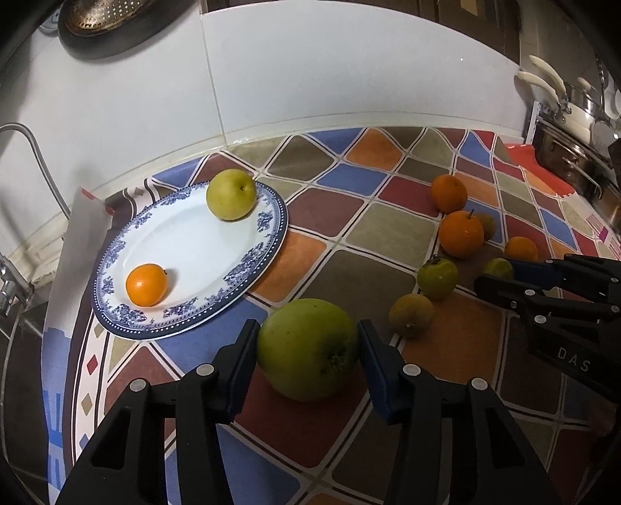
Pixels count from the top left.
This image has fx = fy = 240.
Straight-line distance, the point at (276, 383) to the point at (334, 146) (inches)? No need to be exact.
12 inches.
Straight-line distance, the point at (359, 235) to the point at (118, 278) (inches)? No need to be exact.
9 inches.
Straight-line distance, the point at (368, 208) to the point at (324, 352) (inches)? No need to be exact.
7 inches.
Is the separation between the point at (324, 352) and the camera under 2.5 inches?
No.
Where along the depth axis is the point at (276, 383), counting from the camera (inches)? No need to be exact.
4 inches.
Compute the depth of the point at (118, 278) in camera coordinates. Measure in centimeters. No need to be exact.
18 centimeters.
